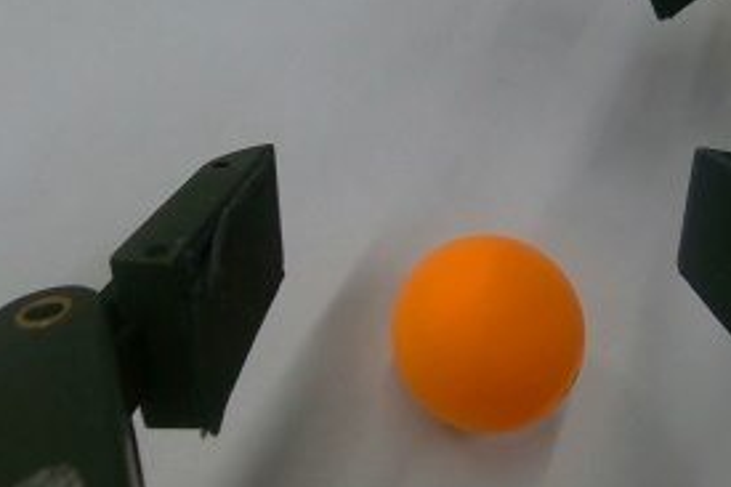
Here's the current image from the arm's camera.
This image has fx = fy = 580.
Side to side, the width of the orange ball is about 3.8 centimetres.
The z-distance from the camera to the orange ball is 10.6 centimetres.
